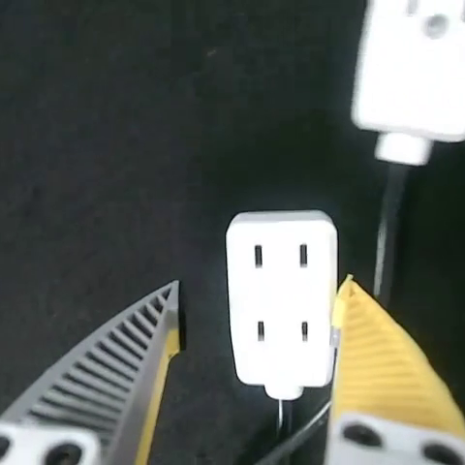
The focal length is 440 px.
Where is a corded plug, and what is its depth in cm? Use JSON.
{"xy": [431, 53], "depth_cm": 10.4}
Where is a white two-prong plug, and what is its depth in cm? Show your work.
Position in the image: (282, 252)
Endpoints: (281, 212), (281, 399)
Apparent size = 399 - 212 = 187 px
Actual size ≈ 5.2 cm
Depth = focal length × actual size / apparent size = 440 × 5.2 / 187 = 12.2 cm
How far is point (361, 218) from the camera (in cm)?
13.5
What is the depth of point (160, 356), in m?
0.106
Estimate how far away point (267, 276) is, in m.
0.113
